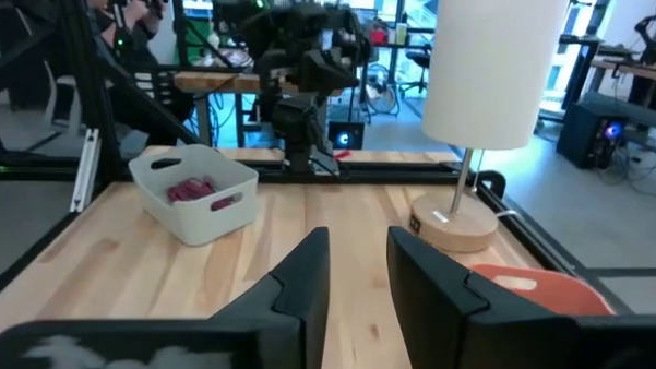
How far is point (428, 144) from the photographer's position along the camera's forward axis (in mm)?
3347

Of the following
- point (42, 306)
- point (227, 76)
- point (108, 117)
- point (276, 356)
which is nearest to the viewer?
point (276, 356)

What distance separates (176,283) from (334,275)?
20.6 centimetres

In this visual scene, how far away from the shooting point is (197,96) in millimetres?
1680

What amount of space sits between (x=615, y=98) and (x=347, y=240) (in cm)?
385.1

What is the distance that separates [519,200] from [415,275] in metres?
2.824

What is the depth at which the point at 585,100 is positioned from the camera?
321.3 cm

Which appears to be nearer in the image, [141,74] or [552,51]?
[552,51]

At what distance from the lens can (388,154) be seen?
2.896 feet

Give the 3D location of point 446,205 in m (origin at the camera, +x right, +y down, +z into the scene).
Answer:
(0.205, 0.037, 0.609)

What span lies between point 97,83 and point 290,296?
69.0 cm

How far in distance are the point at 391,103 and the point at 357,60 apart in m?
3.741

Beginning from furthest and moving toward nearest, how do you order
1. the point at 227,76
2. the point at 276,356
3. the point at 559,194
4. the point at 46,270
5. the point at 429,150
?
the point at 429,150 → the point at 559,194 → the point at 227,76 → the point at 46,270 → the point at 276,356

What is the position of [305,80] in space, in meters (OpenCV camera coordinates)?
(-0.031, -0.142, 0.485)

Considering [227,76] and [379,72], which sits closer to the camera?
[227,76]

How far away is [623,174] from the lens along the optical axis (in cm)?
308.3

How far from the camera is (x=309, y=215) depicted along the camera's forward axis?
24.42 inches

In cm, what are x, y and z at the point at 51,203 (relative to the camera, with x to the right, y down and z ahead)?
(-47.4, 3.3, 61.0)

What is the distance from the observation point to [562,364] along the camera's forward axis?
41 millimetres

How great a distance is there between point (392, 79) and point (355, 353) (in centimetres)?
427.3

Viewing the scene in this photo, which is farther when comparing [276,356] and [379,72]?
[379,72]

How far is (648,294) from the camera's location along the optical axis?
5.701 ft

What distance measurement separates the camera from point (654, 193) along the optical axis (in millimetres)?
2756
